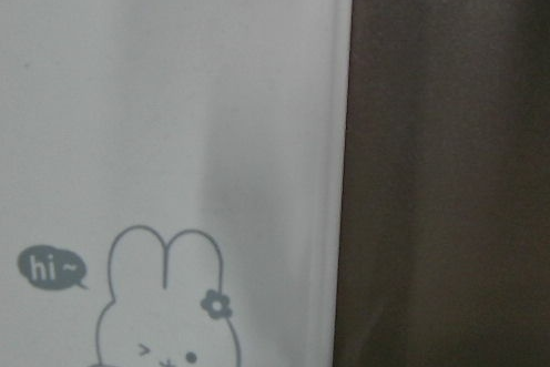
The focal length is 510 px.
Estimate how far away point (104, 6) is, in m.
0.177
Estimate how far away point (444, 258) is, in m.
0.151
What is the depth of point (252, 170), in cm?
16.5
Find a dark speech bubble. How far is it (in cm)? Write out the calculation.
Position in the image: (51, 269)
Edges: (52, 246), (52, 289)
Span in the image = 289 - 246 = 43 px
True span ~ 1.6 cm
Distance from the camera = focal length * true span / span in the image = 510 * 1.6 / 43 = 19.0 cm
